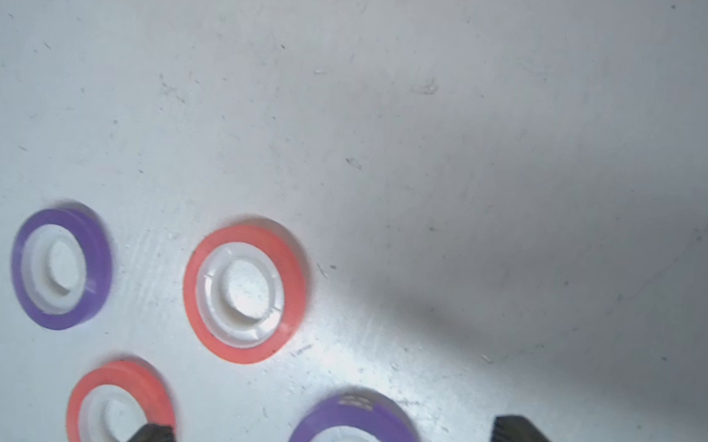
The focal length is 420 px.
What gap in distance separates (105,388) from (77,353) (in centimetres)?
2.2

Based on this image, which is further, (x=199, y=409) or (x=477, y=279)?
(x=199, y=409)

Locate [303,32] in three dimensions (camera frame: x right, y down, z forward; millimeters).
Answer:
(-20, -70, 159)

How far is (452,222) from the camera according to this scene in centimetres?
15.6

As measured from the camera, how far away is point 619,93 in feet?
0.48

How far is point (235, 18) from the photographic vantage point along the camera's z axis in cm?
16.2

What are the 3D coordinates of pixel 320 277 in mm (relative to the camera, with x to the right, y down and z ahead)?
(-14, 20, 165)

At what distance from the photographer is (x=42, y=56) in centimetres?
17.8

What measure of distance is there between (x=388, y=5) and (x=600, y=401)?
0.15 meters

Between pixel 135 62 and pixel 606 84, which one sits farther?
pixel 135 62

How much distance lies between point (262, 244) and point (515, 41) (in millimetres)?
115

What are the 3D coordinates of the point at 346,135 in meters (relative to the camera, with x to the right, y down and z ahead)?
(-0.003, -0.031, 0.160)

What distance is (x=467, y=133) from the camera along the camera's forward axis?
0.503ft

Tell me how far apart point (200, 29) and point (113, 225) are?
0.09 metres

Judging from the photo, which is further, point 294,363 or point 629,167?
point 294,363

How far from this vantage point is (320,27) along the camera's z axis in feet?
0.52

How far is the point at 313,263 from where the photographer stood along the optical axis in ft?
0.54

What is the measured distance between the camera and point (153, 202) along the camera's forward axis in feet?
0.57

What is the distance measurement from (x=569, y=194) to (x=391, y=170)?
0.192 feet

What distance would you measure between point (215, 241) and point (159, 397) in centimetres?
7.1

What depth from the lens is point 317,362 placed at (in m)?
0.17
